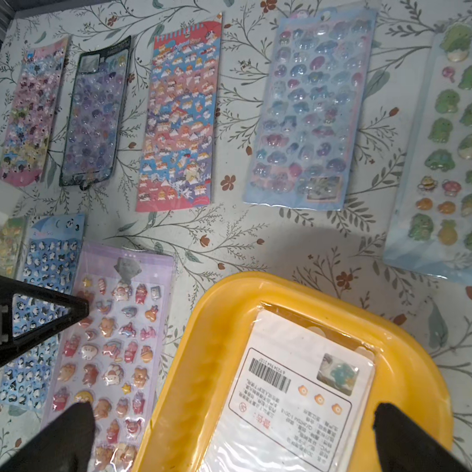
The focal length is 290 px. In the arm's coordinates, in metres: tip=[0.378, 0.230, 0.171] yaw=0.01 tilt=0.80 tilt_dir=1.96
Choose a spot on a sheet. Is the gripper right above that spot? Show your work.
Sheet: pixel (301, 404)
Spot straight below the gripper: (303, 374)
Gap right in the picture ≈ -0.003 m
Gap up in the picture ≈ -0.021 m
Picture right, in the arm's axes = (cos(yaw), sin(yaw)) = (cos(0.01), sin(0.01)) = (1.000, 0.010)
Picture up, in the arm's axes = (-sin(yaw), cos(yaw)) = (-0.010, 1.000)
Move = gap right · picture right + gap up · picture up = -0.003 · (1.000, 0.010) + (-0.021) · (-0.010, 1.000) = (-0.003, -0.021) m
Target = tip + move = (0.378, 0.230) + (-0.003, -0.021) = (0.375, 0.209) m
Distance to move = √((-0.003)² + (-0.021)²) = 0.021 m
Lined up (within 0.02 m)? 0.021 ≥ 0.02, so no
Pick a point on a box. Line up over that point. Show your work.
Box: pixel (219, 305)
Spot straight below the gripper: (303, 374)
Gap right in the picture ≈ -0.055 m
Gap up in the picture ≈ 0.048 m
Picture right, in the arm's axes = (cos(yaw), sin(yaw)) = (cos(0.01), sin(0.01)) = (1.000, 0.010)
Picture up, in the arm's axes = (-sin(yaw), cos(yaw)) = (-0.010, 1.000)
Move = gap right · picture right + gap up · picture up = -0.055 · (1.000, 0.010) + 0.048 · (-0.010, 1.000) = (-0.055, 0.047) m
Target = tip + move = (0.378, 0.230) + (-0.055, 0.047) = (0.323, 0.277) m
Distance to move = √((-0.055)² + 0.047²) = 0.072 m
Already lined up (within 0.02 m)? 0.072 ≥ 0.02, so no
